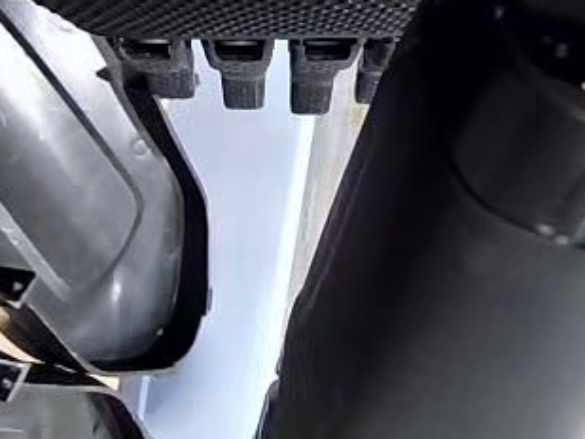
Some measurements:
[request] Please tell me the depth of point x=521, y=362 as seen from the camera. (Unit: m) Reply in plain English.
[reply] From the viewpoint of this photo, point x=521, y=362 is 0.069 meters away.
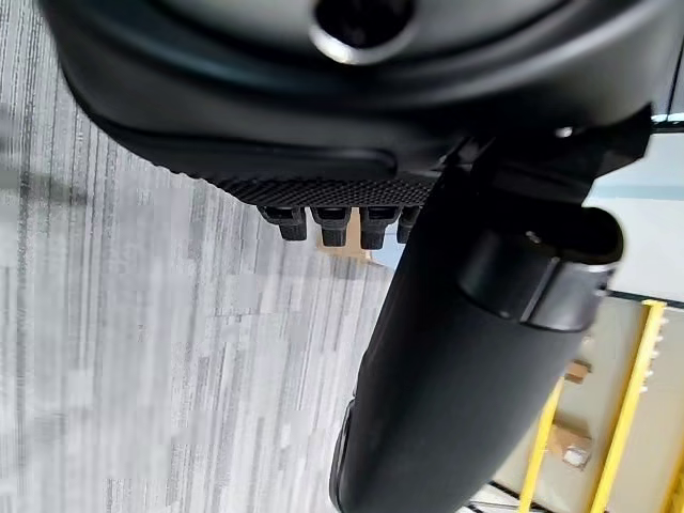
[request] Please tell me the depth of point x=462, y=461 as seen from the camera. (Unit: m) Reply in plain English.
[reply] From the viewpoint of this photo, point x=462, y=461 is 0.072 meters away.
